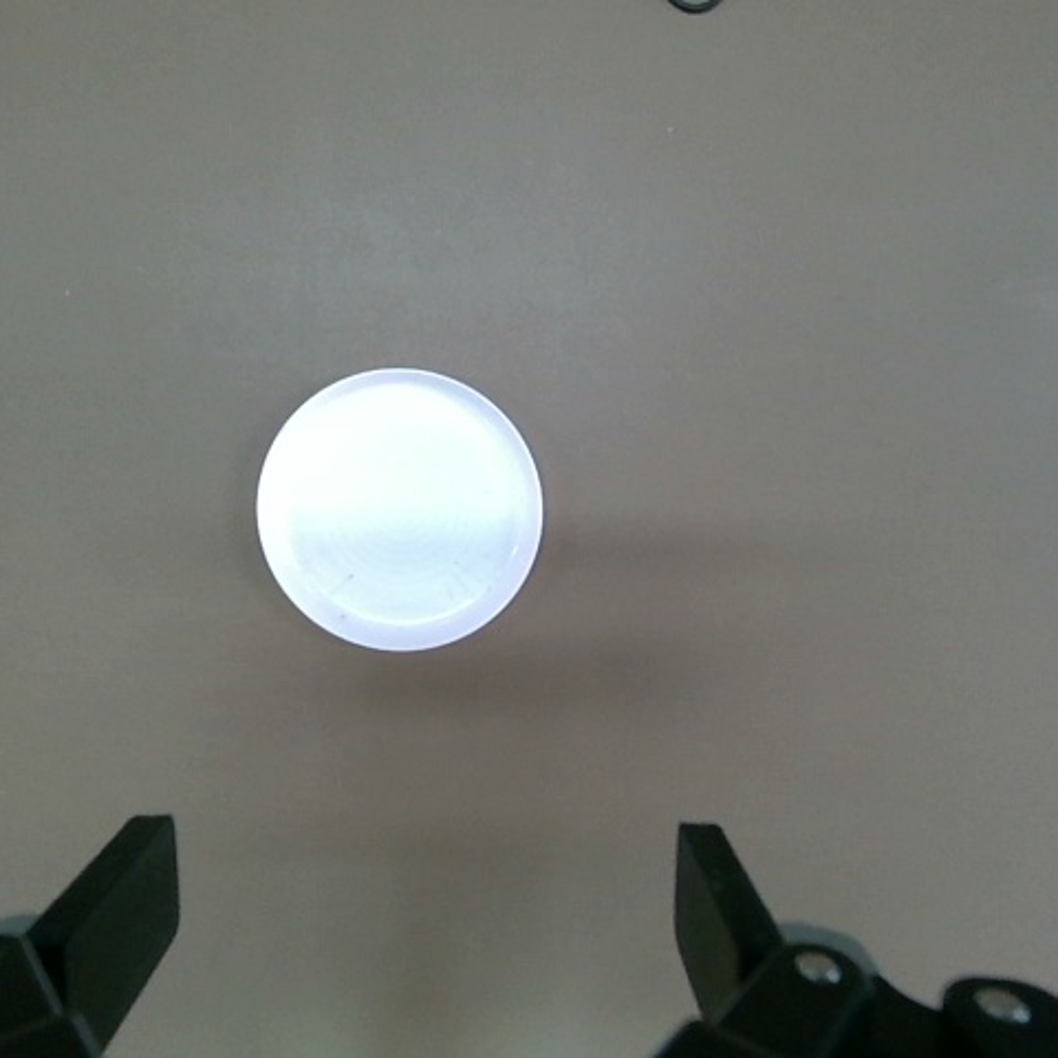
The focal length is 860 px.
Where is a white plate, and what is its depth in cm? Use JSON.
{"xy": [400, 512], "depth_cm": 56.6}
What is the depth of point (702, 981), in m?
0.13
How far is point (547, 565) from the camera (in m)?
0.58
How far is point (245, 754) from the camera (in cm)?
59.4
